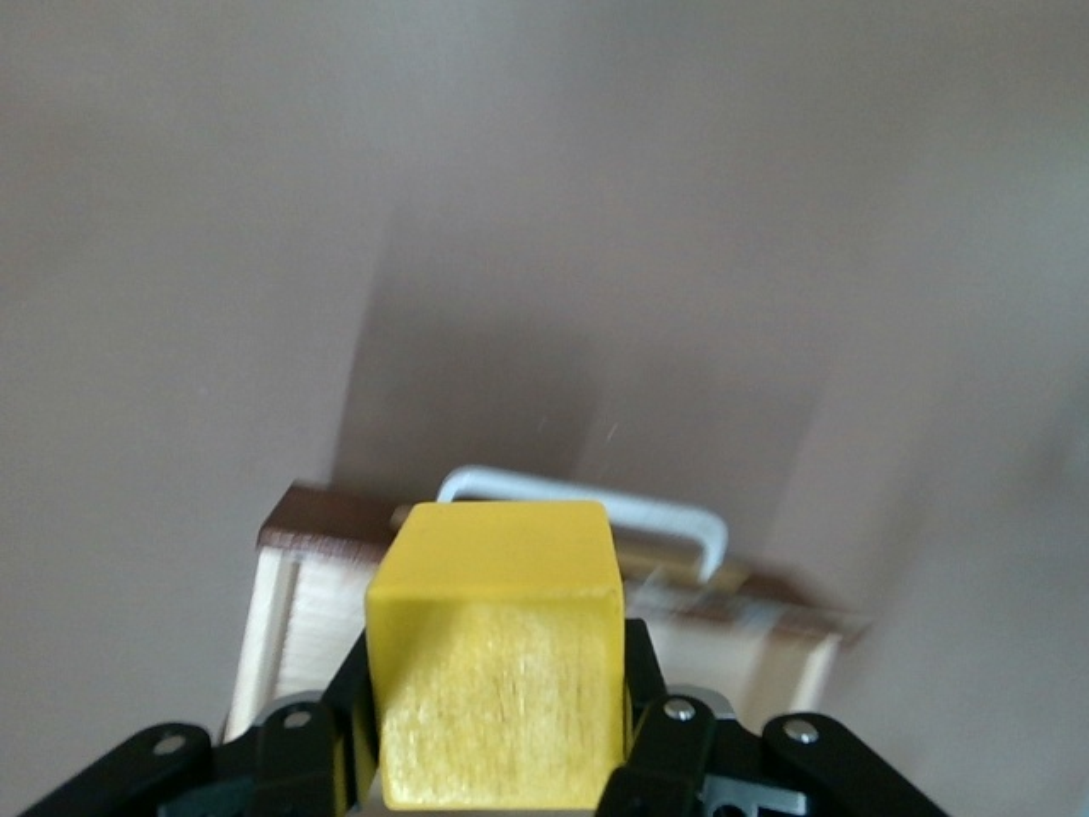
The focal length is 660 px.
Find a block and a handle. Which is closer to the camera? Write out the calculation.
Block: pixel (494, 596), depth ≈ 12.4 cm
Handle: pixel (630, 511), depth ≈ 36.4 cm
Compare the depths: 12.4 < 36.4
Closer: block
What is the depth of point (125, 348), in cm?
43.1
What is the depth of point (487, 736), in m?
0.127
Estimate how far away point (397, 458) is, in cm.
47.9
